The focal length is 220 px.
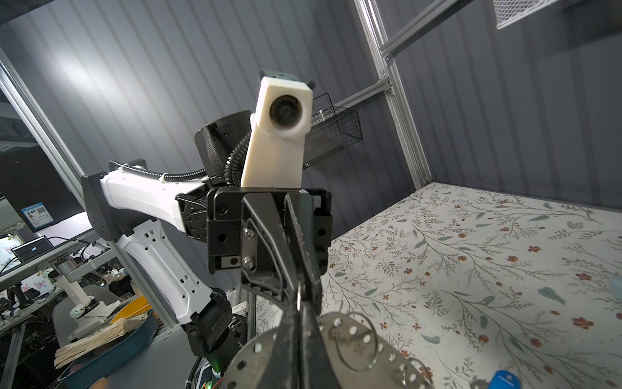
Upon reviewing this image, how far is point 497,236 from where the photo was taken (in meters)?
0.450

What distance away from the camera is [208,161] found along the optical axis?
252mm

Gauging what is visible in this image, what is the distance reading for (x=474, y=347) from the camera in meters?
0.305

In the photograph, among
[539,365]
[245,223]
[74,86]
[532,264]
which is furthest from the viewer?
[74,86]

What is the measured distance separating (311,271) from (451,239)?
53.0 cm

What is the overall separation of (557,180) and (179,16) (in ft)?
3.401

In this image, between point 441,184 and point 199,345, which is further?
point 441,184

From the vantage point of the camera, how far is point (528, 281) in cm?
34.7

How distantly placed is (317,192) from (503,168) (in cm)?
63.9

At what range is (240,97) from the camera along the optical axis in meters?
0.701

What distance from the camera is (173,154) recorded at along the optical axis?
0.684m

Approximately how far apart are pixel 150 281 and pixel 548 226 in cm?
102.4

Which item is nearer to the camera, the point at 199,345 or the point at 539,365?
the point at 539,365

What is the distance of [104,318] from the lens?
3.211 feet

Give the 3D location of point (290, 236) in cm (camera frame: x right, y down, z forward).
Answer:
(-0.6, 2.8, 13.8)

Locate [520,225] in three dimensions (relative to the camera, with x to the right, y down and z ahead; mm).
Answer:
(454, 69, 447)

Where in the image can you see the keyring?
[345,342]

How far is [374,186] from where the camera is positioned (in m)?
0.833
